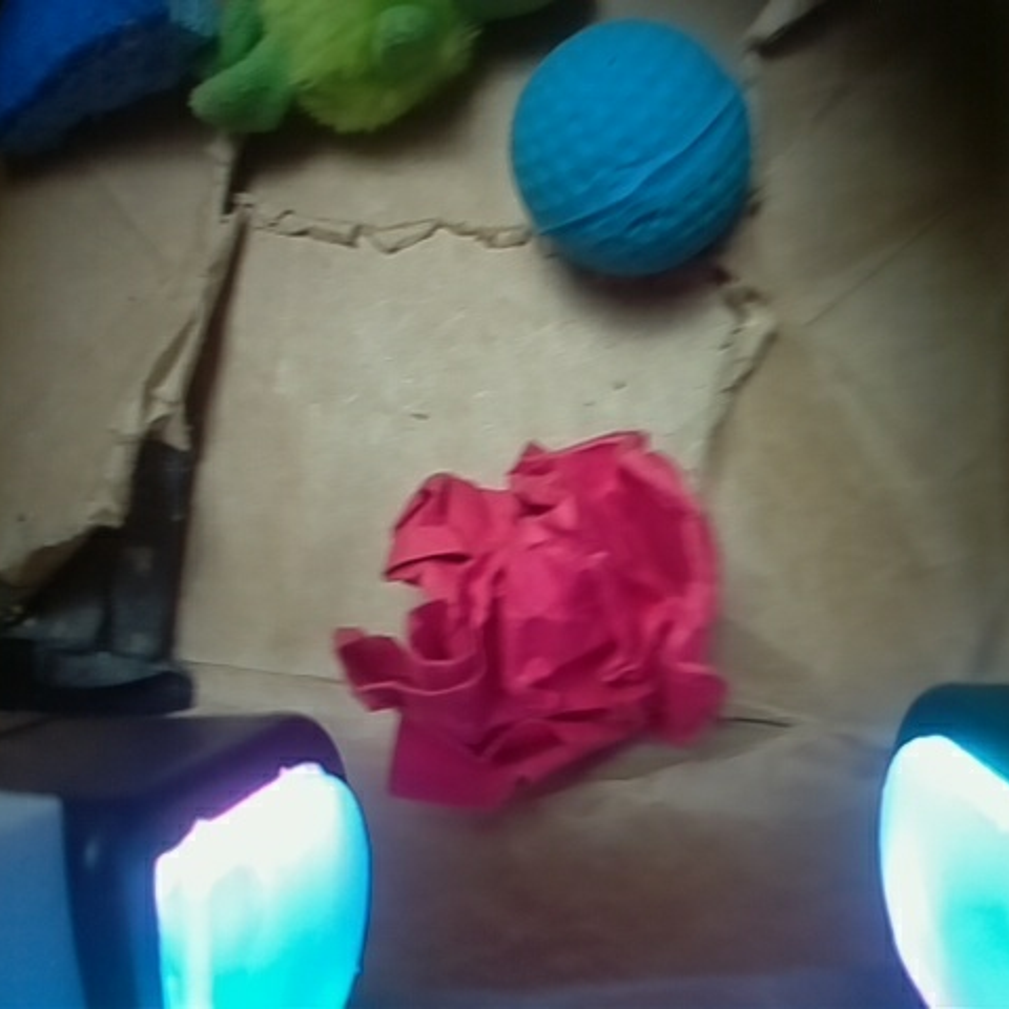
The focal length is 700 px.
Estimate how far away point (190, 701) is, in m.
0.134
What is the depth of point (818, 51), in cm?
12.8
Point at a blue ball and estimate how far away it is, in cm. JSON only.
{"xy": [631, 135], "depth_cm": 10.5}
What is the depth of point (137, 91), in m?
0.129
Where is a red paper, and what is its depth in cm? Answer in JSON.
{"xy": [558, 642], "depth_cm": 8.9}
